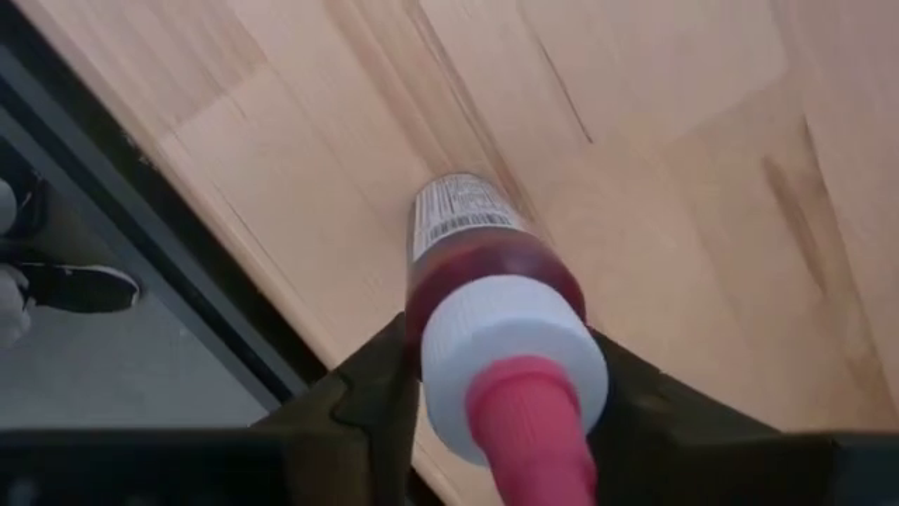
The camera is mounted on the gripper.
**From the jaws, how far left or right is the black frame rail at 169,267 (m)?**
0.109 m left to line up with the black frame rail at 169,267.

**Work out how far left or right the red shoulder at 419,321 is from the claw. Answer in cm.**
Close to 1.6 cm left.

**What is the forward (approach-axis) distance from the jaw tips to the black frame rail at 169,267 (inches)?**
2.0 in along the approach axis.

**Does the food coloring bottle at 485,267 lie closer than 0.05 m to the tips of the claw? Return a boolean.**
true

